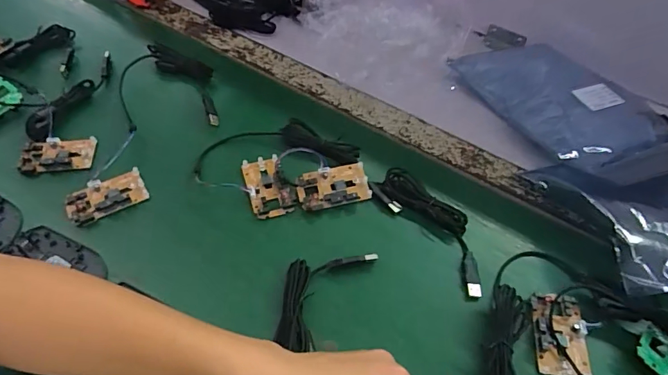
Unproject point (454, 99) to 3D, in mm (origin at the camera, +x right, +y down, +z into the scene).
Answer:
(171, -124, 633)

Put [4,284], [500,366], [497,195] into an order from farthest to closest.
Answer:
1. [497,195]
2. [500,366]
3. [4,284]

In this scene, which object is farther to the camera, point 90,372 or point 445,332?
point 445,332

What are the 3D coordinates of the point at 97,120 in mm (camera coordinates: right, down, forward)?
(-301, -85, 568)

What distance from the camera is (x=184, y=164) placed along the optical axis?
527 mm

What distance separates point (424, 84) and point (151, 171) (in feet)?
1.268

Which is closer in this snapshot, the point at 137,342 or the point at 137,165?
the point at 137,342

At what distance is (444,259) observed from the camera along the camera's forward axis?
0.466 metres

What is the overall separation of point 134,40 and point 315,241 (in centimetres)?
42.6

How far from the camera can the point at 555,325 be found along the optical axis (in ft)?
1.380

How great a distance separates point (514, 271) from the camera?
456 millimetres

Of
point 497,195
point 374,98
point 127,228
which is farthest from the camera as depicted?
point 374,98

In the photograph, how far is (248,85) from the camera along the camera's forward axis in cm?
61.9

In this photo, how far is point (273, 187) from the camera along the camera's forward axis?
0.504m

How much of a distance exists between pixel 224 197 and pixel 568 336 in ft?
1.219

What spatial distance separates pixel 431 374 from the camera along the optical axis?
39.8 cm

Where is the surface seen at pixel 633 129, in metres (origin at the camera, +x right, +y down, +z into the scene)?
(0.365, -0.071, 0.545)

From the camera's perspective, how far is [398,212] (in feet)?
1.621

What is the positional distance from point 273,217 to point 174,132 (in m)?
0.179

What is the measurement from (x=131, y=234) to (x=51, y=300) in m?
0.174

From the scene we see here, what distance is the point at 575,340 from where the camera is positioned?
41.2 cm

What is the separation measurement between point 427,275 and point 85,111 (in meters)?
0.473

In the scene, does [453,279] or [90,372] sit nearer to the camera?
[90,372]
